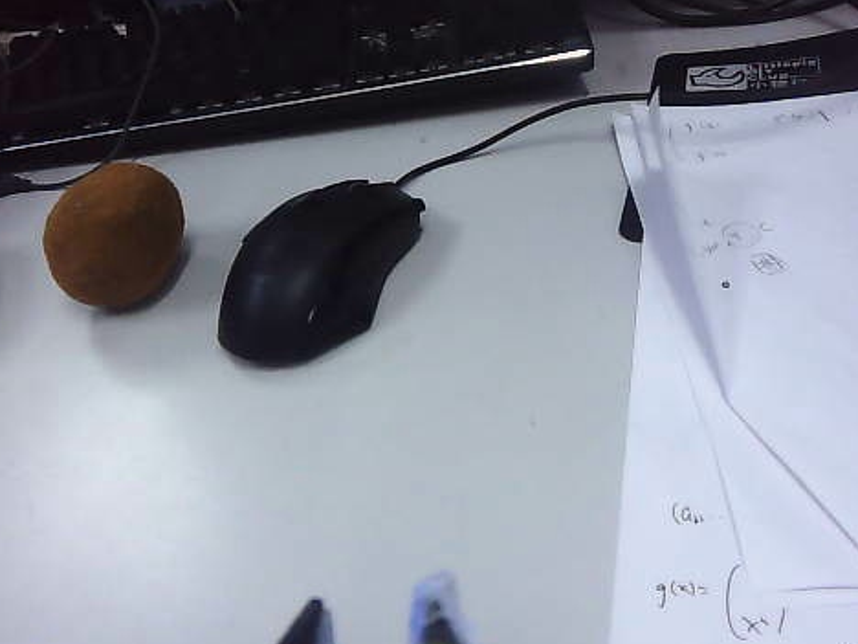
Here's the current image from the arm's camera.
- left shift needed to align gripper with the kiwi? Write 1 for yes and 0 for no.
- 1
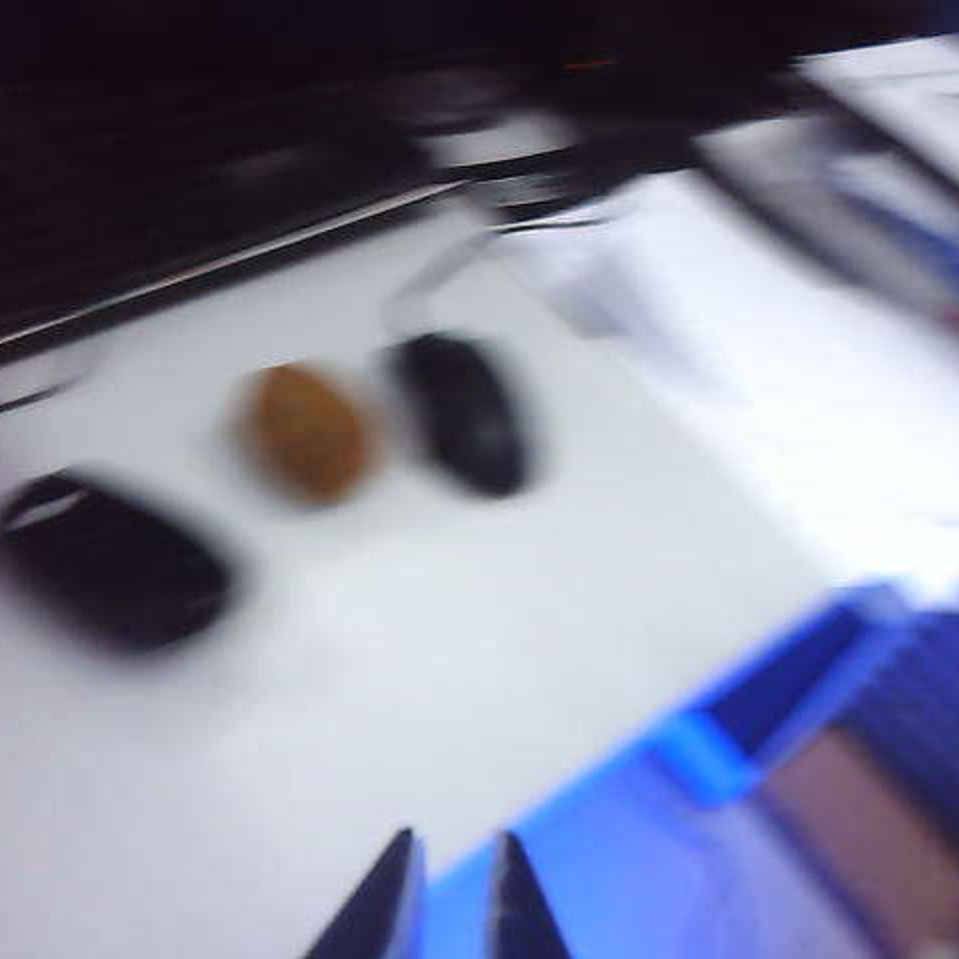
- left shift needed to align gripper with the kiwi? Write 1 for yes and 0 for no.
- 1
